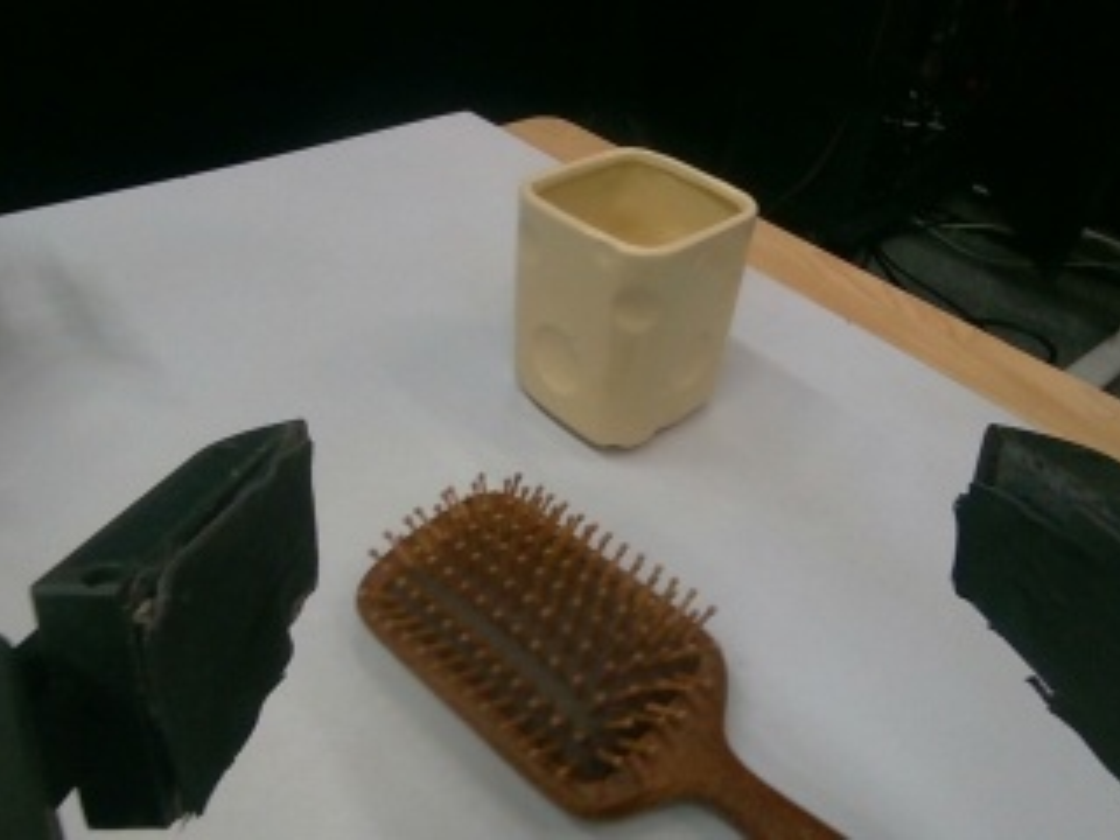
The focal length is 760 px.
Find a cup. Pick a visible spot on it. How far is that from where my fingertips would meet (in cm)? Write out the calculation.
Where the fingertips would meet: at (618, 463), depth ≈ 11.2 cm
Cup: at (670, 292), depth ≈ 30.0 cm
Forward = object depth - fingertip depth = 30.0 - 11.2 = 18.8 cm
Right of the fingertips ≈ 3.5 cm
Down from the fingertips ≈ -5.6 cm
Straight-line distance = √(forward² + right² + down²) = √(18.8² + 3.5² + (-5.6)²) = 19.9 cm
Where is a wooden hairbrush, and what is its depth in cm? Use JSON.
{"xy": [561, 649], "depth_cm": 24.5}
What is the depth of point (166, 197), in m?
0.529
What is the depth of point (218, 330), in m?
0.416
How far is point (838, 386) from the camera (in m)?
0.406
